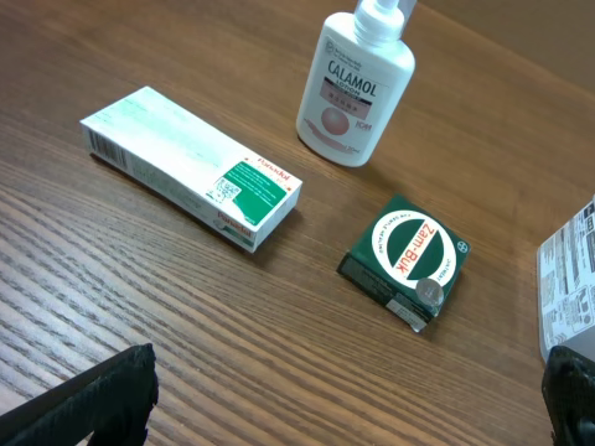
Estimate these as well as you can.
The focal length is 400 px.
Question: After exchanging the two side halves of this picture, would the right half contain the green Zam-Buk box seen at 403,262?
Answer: no

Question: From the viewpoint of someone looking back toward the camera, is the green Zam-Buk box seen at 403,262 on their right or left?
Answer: left

